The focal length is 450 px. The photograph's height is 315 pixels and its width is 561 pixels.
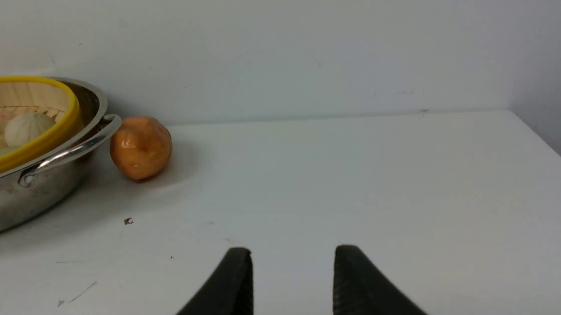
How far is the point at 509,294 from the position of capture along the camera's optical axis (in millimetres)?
310

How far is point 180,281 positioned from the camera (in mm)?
337

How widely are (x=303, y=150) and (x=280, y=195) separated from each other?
0.279 ft

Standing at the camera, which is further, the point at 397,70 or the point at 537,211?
the point at 397,70

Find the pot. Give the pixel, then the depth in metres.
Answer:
(9, 199), 0.371 metres

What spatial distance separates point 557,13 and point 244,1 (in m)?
0.334

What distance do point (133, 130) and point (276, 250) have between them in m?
0.185

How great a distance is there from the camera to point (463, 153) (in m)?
0.469

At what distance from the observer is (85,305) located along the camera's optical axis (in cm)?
32.3

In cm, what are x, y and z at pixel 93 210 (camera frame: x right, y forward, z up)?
(-17.4, 41.8, -5.0)

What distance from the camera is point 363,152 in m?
0.481

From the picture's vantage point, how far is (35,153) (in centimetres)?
38.3

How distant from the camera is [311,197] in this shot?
418mm

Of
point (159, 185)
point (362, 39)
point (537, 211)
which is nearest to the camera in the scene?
point (537, 211)

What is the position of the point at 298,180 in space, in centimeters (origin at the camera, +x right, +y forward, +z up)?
(1.8, 44.2, -2.3)

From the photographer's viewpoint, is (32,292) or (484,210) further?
(484,210)

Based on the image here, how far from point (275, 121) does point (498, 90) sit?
267 millimetres

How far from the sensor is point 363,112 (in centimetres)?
56.2
